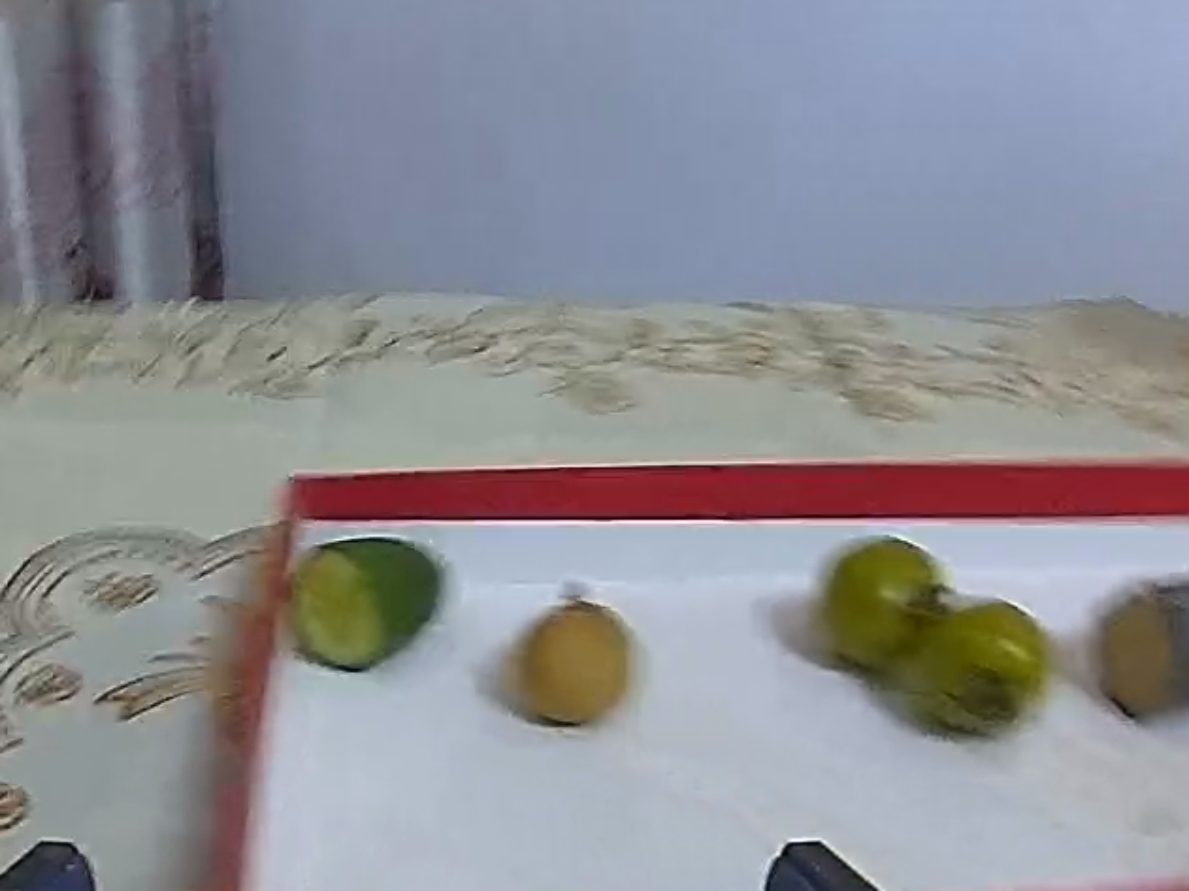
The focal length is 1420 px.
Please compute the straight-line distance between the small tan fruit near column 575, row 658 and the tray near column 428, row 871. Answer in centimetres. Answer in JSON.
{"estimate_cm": 6.7}

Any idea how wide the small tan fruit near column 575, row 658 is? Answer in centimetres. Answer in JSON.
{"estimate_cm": 2.9}

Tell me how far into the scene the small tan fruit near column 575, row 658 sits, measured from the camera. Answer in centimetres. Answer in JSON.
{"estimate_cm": 33.6}

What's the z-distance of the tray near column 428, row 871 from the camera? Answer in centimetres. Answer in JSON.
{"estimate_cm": 29.9}

